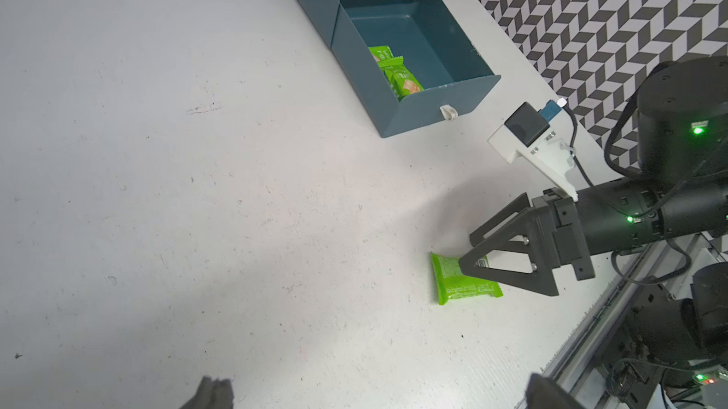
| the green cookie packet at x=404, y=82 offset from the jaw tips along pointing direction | 0.404 m. |
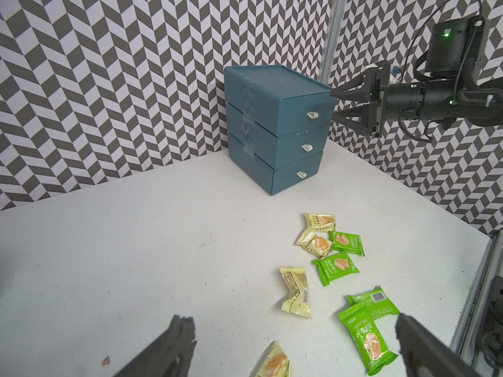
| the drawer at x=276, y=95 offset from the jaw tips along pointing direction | 0.402 m. |
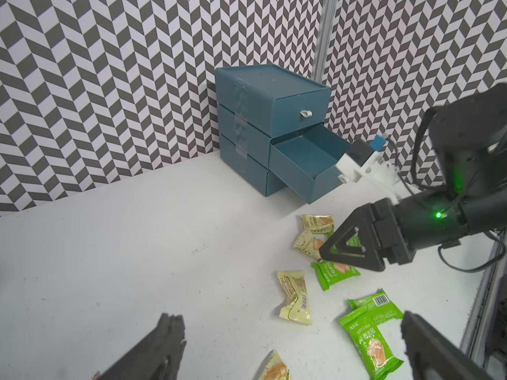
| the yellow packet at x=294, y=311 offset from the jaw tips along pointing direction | 0.173 m. |
